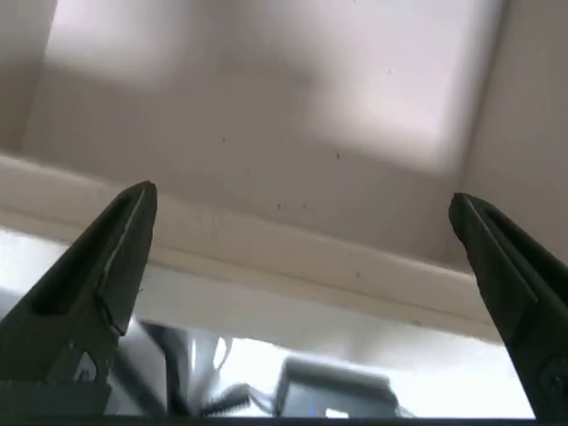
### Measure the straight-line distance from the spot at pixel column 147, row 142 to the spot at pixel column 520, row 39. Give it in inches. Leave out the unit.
11.0

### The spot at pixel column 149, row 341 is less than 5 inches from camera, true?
No.

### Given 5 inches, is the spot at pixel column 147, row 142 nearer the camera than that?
No.

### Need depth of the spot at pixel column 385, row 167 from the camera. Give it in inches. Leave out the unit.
12.1

